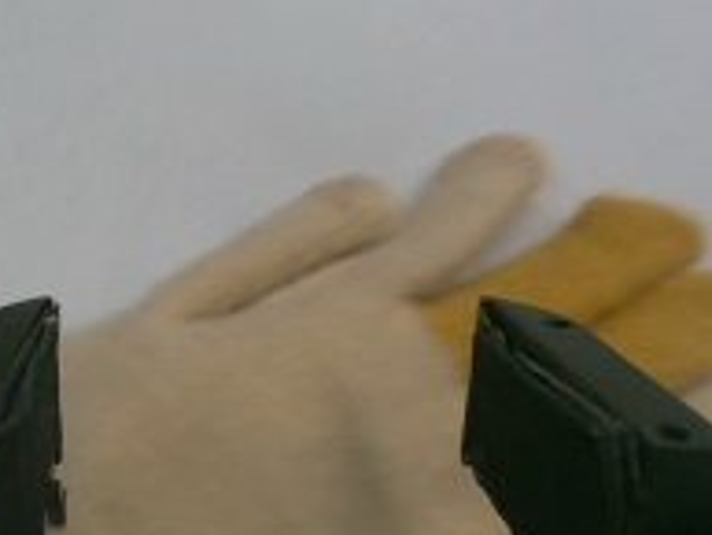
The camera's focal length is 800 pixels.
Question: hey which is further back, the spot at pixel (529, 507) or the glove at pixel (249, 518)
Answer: glove at pixel (249, 518)

